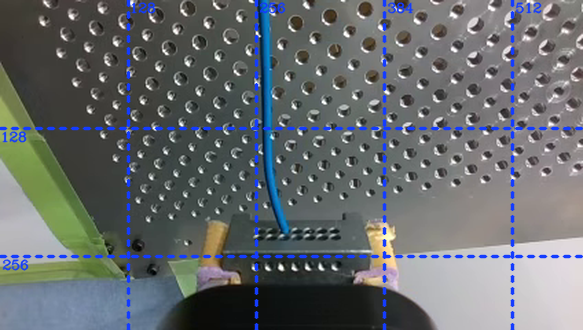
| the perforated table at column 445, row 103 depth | 10.5 inches |
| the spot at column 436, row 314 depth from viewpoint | 15.5 inches |
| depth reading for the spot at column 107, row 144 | 11.9 inches |
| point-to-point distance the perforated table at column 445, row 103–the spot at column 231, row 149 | 5.8 inches |
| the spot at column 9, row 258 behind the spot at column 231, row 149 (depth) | 3.5 inches |
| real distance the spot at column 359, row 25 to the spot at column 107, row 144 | 7.7 inches |
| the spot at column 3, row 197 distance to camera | 13.4 inches |
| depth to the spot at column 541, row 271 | 13.7 inches |
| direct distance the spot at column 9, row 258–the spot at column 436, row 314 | 15.9 inches |
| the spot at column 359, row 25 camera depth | 9.5 inches |
